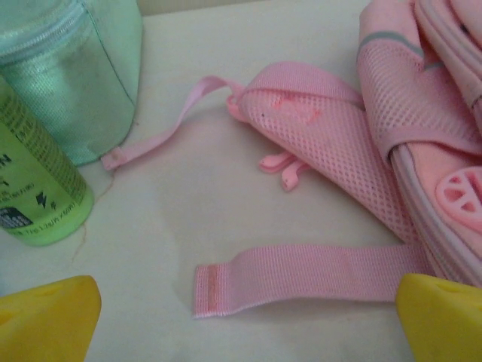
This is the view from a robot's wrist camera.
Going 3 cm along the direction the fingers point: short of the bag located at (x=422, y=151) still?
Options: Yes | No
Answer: Yes
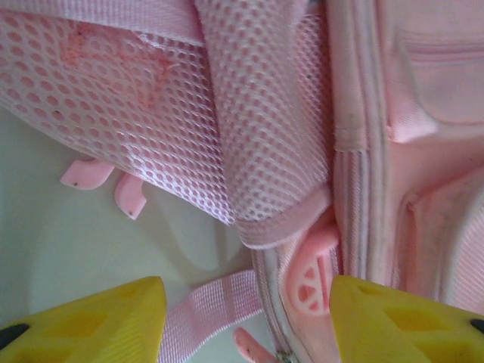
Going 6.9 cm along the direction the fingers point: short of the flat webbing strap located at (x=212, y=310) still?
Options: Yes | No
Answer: No
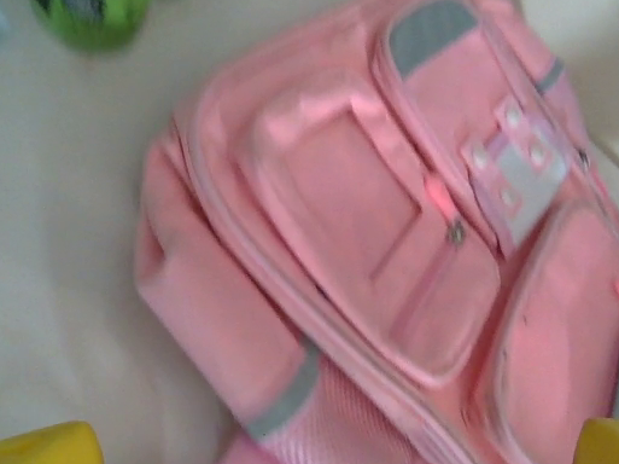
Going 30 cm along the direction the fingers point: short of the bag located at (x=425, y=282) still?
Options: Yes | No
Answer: No
